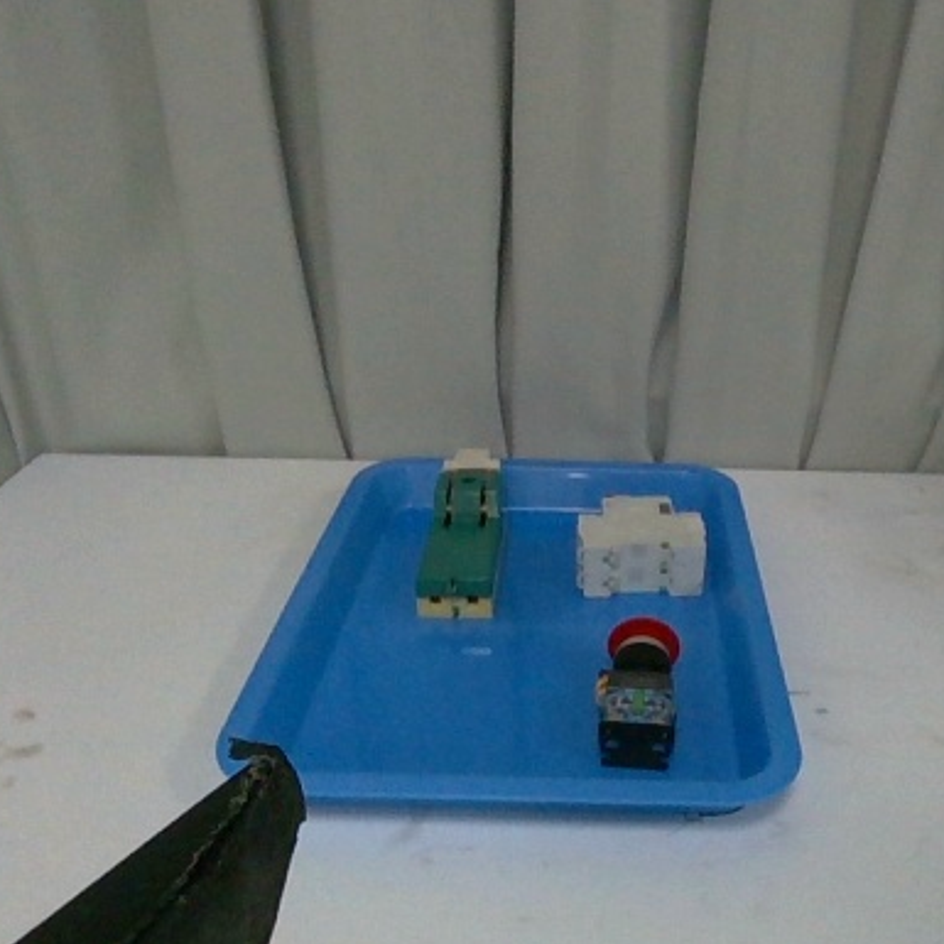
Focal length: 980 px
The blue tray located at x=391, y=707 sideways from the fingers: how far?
Left: 4 inches
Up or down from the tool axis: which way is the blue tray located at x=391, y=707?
Down
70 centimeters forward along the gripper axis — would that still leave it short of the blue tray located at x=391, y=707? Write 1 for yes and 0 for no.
0
